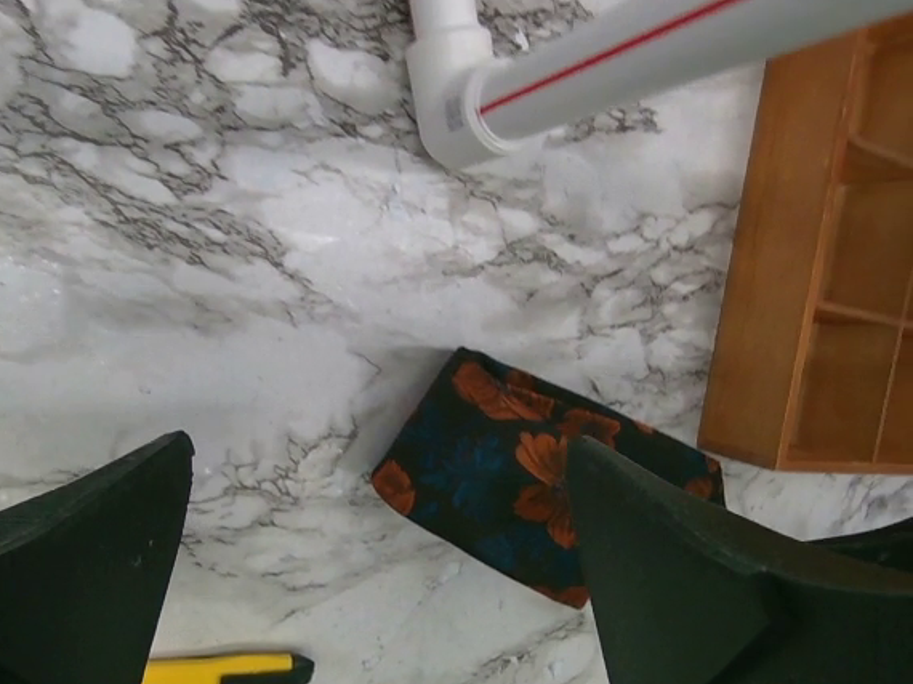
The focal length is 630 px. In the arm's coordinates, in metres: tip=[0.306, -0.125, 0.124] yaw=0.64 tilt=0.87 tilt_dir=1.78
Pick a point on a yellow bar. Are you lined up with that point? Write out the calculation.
Yellow bar: at (170, 678)
Going straight down, the gripper lands at: (265, 390)
Offset right in the picture ≈ -0.040 m
Offset up in the picture ≈ -0.110 m
Picture right, in the arm's axes = (cos(yaw), sin(yaw)) = (cos(0.64), sin(0.64)) = (0.802, 0.597)
Picture up, in the arm's axes = (-sin(yaw), cos(yaw)) = (-0.597, 0.802)
Move = offset right × picture right + offset up × picture up = -0.040 × (0.802, 0.597) + (-0.110) × (-0.597, 0.802) = (0.034, -0.112) m
Target = tip + move = (0.306, -0.125) + (0.034, -0.112) = (0.340, -0.237) m
Distance to move = √(0.034² + (-0.112)²) = 0.117 m
Lined up (within 0.02 m)? 0.117 ≥ 0.02, so no
